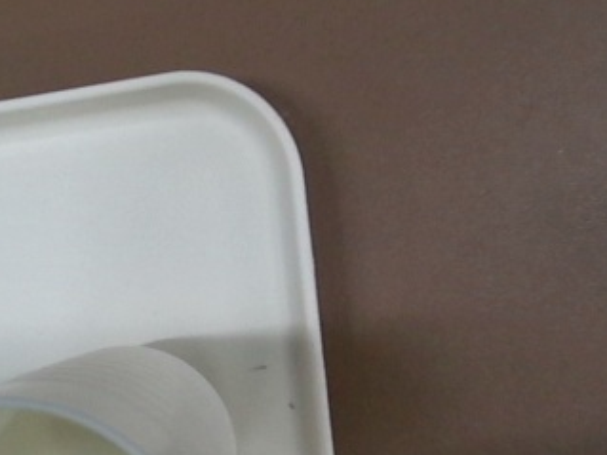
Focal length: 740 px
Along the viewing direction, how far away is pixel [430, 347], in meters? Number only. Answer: 0.195
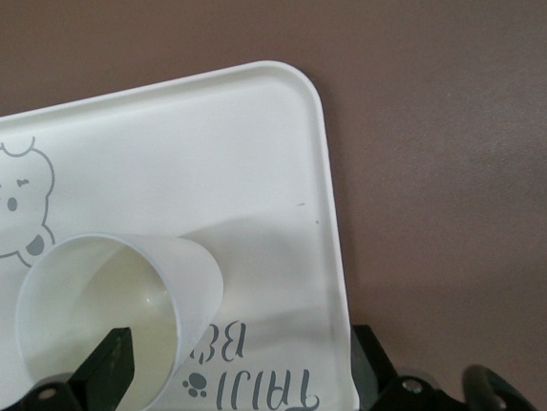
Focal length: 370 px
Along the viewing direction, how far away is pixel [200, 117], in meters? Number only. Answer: 0.217
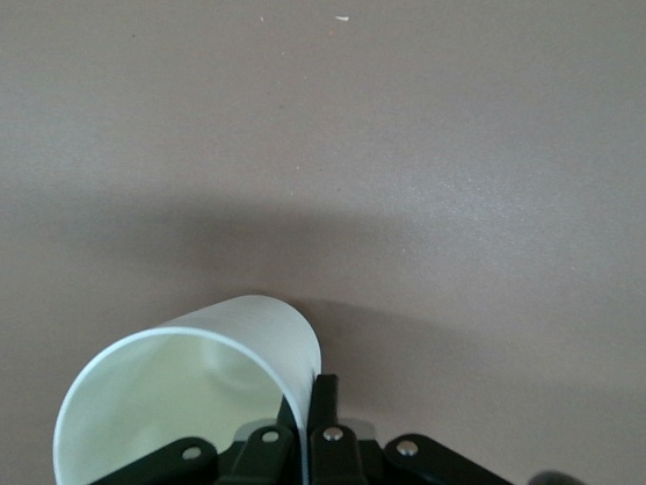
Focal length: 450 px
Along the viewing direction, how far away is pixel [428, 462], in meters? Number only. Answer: 0.103
